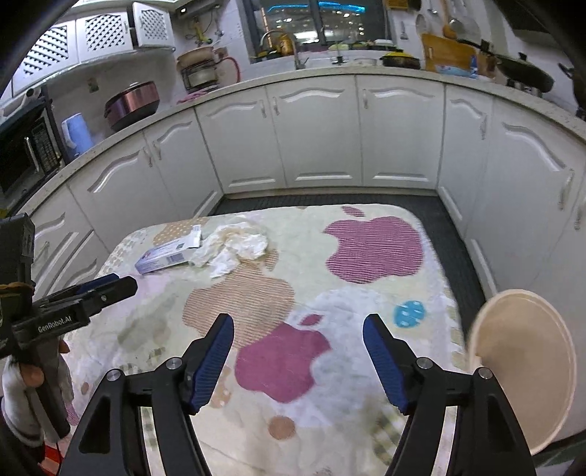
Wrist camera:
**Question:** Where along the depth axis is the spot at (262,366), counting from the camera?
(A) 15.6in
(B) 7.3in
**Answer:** B

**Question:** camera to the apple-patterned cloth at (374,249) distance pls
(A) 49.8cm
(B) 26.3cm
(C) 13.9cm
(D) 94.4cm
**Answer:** B

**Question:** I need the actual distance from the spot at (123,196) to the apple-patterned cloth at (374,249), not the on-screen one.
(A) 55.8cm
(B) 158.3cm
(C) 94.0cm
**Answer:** C

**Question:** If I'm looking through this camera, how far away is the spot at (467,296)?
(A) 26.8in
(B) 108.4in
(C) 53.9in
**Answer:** A

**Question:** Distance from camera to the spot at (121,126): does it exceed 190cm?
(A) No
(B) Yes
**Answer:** A

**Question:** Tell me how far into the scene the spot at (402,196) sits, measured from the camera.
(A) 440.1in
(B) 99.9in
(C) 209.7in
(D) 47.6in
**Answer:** D

